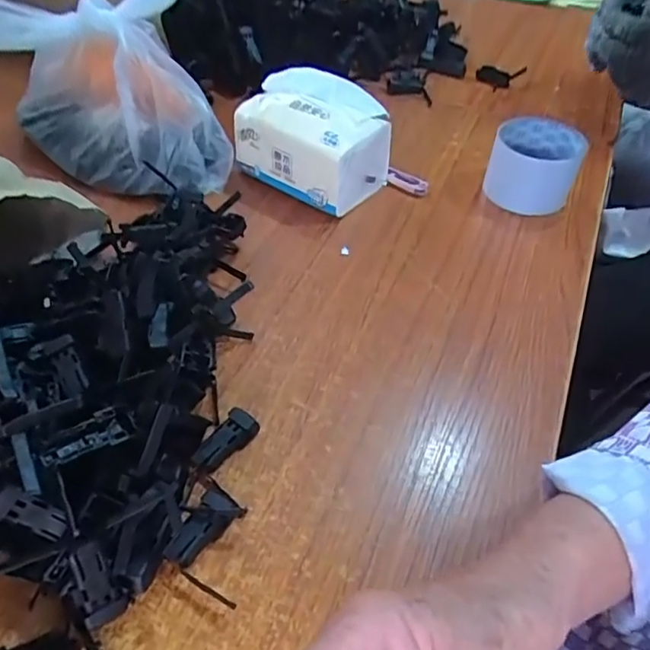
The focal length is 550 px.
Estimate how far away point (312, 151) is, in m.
0.51
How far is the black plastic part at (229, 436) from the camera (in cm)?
35.8
